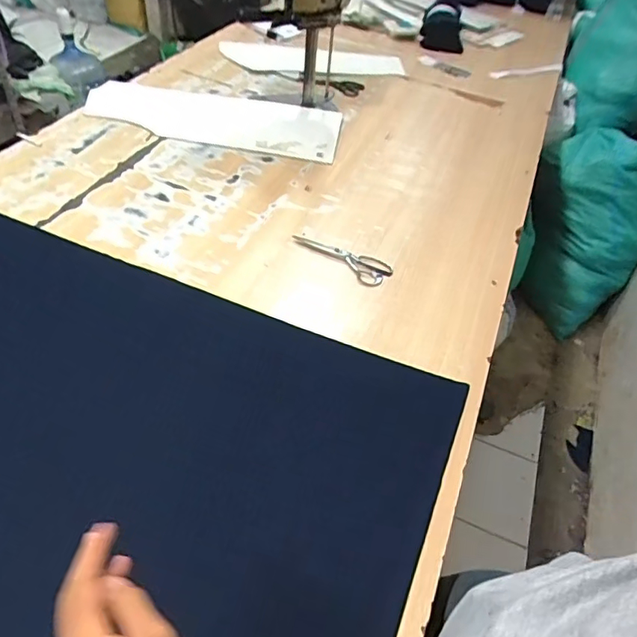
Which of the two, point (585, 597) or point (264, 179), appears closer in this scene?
point (585, 597)

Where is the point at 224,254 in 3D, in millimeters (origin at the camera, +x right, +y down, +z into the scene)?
(-193, -132, 1056)

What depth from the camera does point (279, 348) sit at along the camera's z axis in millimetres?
920

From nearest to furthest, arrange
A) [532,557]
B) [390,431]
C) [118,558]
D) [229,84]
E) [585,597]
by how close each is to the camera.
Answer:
[585,597]
[118,558]
[390,431]
[532,557]
[229,84]

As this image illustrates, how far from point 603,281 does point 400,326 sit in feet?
3.912

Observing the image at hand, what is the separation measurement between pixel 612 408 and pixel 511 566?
551 millimetres

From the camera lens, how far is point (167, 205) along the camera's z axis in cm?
116.2

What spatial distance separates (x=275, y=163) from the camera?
1318 mm

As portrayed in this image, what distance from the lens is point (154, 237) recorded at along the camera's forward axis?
42.59 inches

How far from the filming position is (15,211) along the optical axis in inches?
43.09

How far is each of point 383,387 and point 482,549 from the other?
84.0 cm

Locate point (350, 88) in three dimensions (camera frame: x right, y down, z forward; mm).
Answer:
(101, -728, 1622)

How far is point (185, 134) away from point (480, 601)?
1.492m

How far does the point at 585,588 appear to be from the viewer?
367 millimetres

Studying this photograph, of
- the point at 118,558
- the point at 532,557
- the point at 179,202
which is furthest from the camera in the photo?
the point at 532,557

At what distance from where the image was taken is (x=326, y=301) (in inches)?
38.79

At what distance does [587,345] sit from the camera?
183.7 centimetres

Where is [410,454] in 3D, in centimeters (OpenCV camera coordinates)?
(14.7, 21.8, 82.4)

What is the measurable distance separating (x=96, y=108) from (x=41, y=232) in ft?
1.913

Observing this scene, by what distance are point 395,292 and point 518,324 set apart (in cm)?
99.1

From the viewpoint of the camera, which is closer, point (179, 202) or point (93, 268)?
point (93, 268)

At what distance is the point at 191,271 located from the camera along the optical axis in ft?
3.290

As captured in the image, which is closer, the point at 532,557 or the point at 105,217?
the point at 105,217
